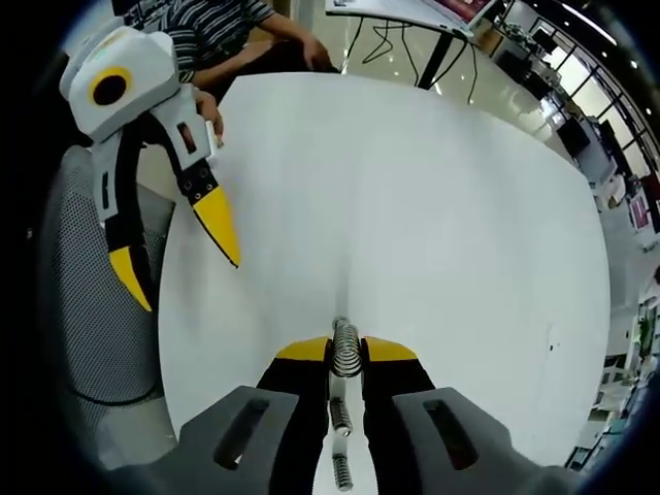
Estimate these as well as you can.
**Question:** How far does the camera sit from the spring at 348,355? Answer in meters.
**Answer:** about 0.106 meters

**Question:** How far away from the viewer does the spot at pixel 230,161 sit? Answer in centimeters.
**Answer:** about 23.9 centimeters

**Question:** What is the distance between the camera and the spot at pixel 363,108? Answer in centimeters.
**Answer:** about 28.6 centimeters

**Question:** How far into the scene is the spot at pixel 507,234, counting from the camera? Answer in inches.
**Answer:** about 9.9 inches

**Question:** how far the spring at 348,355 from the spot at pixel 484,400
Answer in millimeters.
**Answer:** about 246 millimeters

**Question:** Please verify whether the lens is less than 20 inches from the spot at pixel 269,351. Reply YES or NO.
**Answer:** YES

